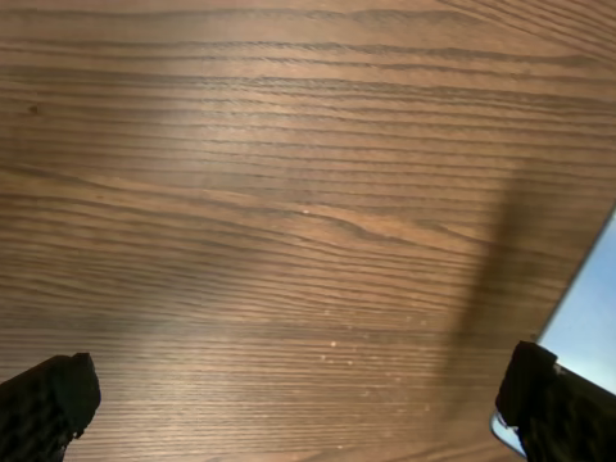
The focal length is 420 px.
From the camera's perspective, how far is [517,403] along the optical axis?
0.091 metres

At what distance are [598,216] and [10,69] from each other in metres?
0.371

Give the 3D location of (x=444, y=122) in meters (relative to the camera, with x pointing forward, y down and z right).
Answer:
(0.249, -0.064, 0.080)

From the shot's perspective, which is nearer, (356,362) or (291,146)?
(291,146)

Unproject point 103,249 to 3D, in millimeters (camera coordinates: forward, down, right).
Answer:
(202, 9, -102)

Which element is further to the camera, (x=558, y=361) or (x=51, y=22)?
(x=558, y=361)

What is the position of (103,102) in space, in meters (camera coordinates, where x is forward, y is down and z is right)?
(0.186, -0.059, -0.094)

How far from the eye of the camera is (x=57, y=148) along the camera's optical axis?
0.606ft

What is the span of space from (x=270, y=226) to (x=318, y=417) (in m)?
0.134

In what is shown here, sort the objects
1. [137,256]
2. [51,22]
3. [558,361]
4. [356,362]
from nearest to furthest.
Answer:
[51,22]
[137,256]
[558,361]
[356,362]

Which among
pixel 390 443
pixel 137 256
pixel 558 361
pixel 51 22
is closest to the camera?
pixel 51 22

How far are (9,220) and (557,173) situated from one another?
32.5 centimetres

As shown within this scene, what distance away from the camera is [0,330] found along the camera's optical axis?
195 mm

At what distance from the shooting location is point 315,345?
0.844ft

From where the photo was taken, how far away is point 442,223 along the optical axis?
267 mm

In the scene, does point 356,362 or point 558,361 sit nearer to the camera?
point 558,361

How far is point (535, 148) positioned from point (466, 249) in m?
0.079

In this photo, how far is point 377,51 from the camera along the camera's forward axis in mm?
225

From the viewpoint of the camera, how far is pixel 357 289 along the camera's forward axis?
25.7cm

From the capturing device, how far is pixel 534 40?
0.256 m

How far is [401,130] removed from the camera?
0.241 m

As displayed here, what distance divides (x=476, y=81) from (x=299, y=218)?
0.133m

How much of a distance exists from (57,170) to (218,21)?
103 mm
